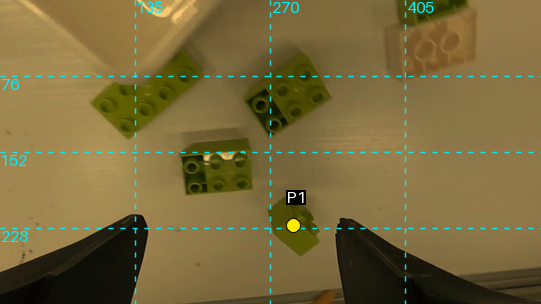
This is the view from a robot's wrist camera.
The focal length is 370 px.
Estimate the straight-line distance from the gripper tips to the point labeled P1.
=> ~11.6 cm
